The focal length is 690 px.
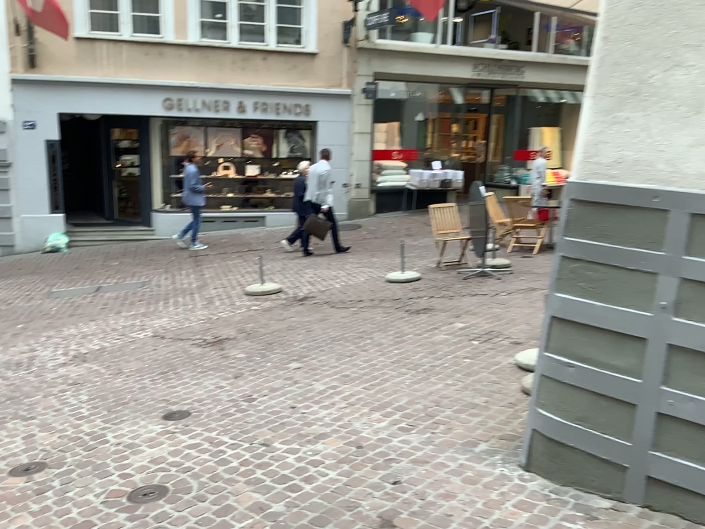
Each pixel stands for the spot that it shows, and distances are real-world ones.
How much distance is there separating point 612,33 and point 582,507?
204 centimetres

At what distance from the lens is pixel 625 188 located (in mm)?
2905

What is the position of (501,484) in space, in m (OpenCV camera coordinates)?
(0.72, 1.06, 3.32)

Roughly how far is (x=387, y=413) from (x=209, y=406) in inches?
49.4

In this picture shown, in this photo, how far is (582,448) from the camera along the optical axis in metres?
3.06

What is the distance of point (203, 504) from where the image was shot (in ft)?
10.8

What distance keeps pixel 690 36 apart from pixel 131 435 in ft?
12.0

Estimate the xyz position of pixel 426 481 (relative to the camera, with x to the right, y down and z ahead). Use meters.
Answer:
(0.37, 1.07, 3.40)

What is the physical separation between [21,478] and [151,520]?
1.09m

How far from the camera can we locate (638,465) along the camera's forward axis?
9.40ft

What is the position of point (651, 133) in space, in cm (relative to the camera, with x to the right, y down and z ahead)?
(122, -53, 285)

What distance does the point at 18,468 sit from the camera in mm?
3916

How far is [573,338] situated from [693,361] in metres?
0.52

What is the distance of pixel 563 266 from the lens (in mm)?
3151

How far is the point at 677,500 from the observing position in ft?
9.13

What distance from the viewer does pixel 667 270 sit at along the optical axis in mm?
2783

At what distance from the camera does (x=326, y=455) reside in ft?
12.5

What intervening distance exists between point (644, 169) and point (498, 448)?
1718 millimetres
